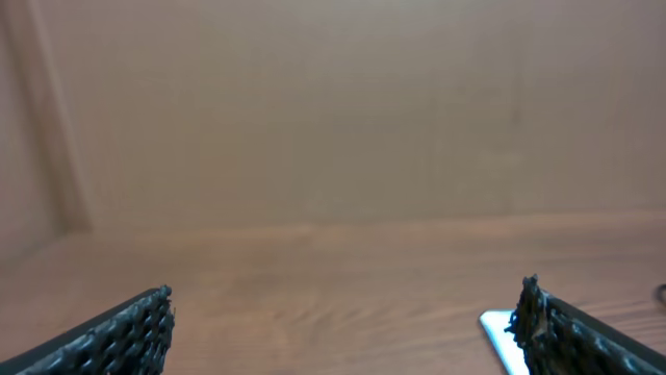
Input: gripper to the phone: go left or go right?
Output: right
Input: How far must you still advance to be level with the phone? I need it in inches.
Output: 7.9 in
